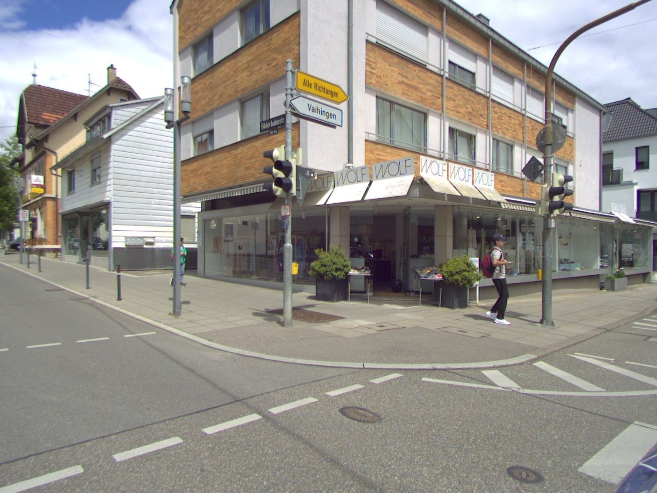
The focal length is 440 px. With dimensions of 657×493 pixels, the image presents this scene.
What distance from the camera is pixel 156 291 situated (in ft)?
41.0

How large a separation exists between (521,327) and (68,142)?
33.2 meters

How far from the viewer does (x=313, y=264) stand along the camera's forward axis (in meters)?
11.1

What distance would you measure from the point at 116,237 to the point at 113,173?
2.83 metres

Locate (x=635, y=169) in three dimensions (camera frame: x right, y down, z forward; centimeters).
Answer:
(2158, -520, 3229)

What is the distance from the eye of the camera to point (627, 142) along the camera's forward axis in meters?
32.6

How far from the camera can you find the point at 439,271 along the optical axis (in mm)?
11085

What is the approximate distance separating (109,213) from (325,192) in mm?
12348

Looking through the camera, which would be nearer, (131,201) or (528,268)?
(528,268)

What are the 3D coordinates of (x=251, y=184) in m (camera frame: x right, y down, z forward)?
(-2.34, -1.79, 13.14)

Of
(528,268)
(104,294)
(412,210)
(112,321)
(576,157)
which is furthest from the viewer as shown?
(576,157)

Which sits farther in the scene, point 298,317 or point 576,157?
point 576,157

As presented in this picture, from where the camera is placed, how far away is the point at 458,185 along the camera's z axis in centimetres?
1054

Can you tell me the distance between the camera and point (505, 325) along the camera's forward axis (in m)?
8.86

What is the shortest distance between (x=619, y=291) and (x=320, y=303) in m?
13.8

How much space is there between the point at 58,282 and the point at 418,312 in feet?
40.3

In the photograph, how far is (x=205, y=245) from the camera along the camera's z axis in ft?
56.1

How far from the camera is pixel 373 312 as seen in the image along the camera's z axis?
9.44 meters

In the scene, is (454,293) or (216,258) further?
(216,258)

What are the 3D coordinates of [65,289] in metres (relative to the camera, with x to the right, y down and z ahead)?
(-8.13, 1.28, 13.08)

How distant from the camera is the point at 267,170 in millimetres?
7826

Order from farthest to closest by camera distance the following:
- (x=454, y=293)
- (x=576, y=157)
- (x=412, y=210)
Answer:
(x=576, y=157) → (x=412, y=210) → (x=454, y=293)

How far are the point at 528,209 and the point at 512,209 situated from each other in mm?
718
